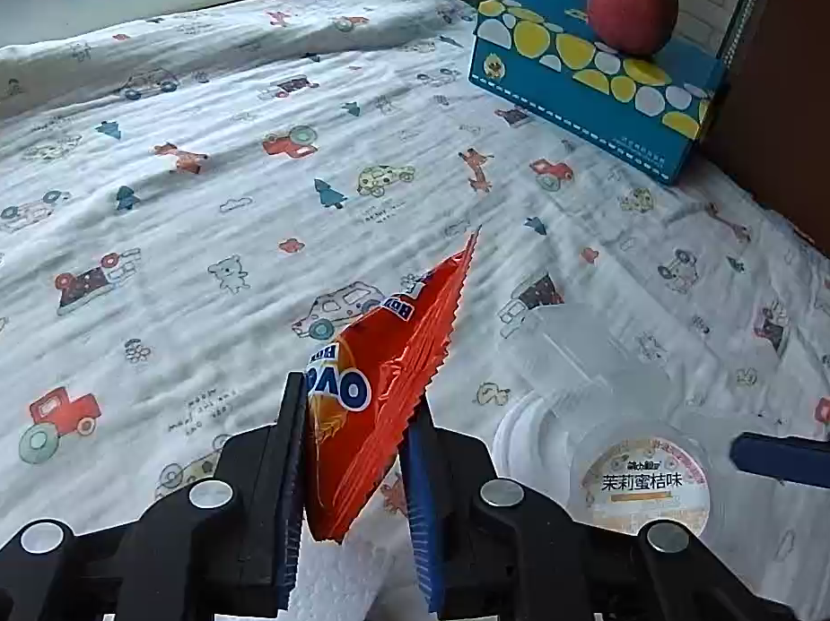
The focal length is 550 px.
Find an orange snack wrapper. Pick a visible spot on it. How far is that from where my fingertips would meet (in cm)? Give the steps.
Where the fingertips would meet: pixel (347, 396), depth: about 13.1 cm
Orange snack wrapper: pixel (377, 386), depth: about 10.5 cm
Ahead = object depth - fingertip depth = 10.5 - 13.1 = -2.6 cm
Right of the fingertips: about 0.6 cm
Down from the fingertips: about -0.9 cm
Total distance = sqrt(ahead^2 + right^2 + down^2) = sqrt((-2.6)^2 + 0.6^2 + (-0.9)^2) = 2.8 cm
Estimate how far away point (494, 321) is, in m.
0.298
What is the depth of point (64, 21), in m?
0.432
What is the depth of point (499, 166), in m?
0.409
